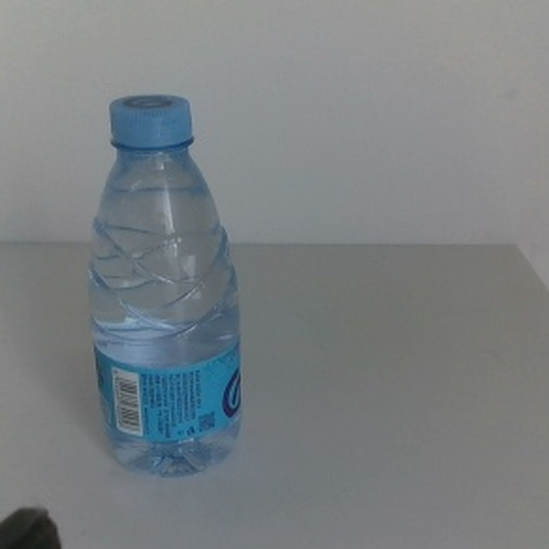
the bottle real width: 63 mm
length estimate for the bottle: 166 mm
the bottle observed depth: 350 mm
